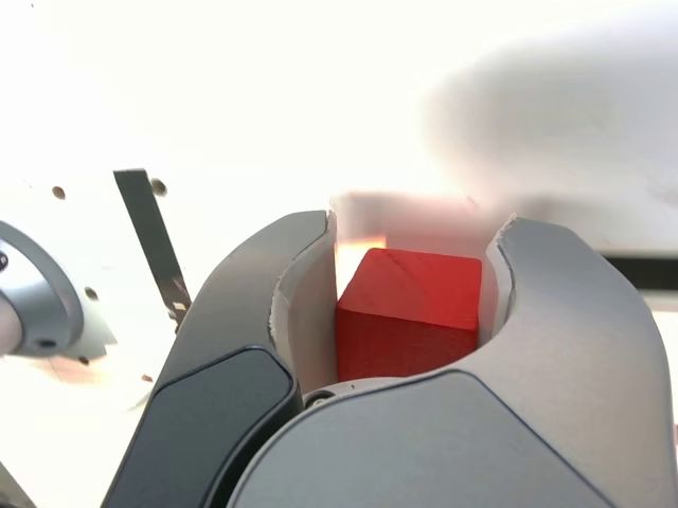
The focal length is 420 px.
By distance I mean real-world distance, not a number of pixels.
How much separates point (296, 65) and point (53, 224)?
17.4 cm

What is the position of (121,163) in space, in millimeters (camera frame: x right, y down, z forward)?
(-106, -45, 202)

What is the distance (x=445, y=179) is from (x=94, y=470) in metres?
0.41

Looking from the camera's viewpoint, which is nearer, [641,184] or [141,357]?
[641,184]

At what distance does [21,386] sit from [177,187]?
0.27 metres

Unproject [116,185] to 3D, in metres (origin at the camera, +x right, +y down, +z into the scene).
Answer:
(-0.112, -0.035, 0.209)

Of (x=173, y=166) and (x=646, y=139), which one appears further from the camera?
(x=173, y=166)

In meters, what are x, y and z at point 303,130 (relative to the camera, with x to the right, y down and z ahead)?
(-0.013, -0.051, 0.170)

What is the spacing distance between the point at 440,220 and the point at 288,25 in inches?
3.79

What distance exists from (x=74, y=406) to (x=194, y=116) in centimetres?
28.1

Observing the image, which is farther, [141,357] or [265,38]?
[141,357]

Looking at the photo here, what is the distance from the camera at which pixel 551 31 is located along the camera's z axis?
0.437 feet

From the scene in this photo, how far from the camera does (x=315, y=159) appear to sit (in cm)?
17.5

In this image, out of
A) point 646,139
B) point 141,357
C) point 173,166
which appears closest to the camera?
point 646,139

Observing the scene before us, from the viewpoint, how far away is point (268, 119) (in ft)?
0.56

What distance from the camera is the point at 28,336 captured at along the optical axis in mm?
257

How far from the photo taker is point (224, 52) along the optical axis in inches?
6.43

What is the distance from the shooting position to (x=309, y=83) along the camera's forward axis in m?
0.16

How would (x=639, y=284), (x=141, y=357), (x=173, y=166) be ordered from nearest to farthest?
(x=639, y=284), (x=173, y=166), (x=141, y=357)

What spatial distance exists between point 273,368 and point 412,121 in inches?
4.69

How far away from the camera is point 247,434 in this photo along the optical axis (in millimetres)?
61

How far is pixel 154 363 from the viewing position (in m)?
0.27

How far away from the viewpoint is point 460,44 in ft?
0.46
